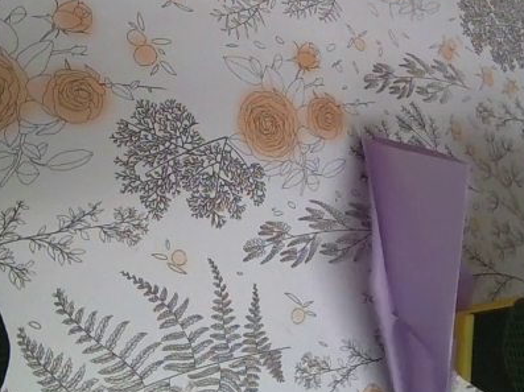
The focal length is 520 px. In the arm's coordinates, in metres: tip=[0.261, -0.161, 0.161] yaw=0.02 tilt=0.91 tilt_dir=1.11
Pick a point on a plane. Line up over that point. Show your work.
Plane: at (419, 253)
Going straight down, the gripper lands at: (73, 316)
Error right in the picture: about 0.173 m
Error up in the picture: about 0.031 m
Picture right, in the arm's axes = (cos(yaw), sin(yaw)) = (cos(0.02), sin(0.02)) = (1.000, 0.020)
Picture up, in the arm's axes = (-sin(yaw), cos(yaw)) = (-0.020, 1.000)
Move = error right * picture right + error up * picture up = 0.173 * (1.000, 0.020) + 0.031 * (-0.020, 1.000) = (0.172, 0.034) m
New position = tip + move = (0.261, -0.161) + (0.172, 0.034) = (0.433, -0.127) m
Distance to move = sqrt(0.172^2 + 0.034^2) = 0.175 m
Already lined up (within 0.02 m)? 0.175 >= 0.02, so no
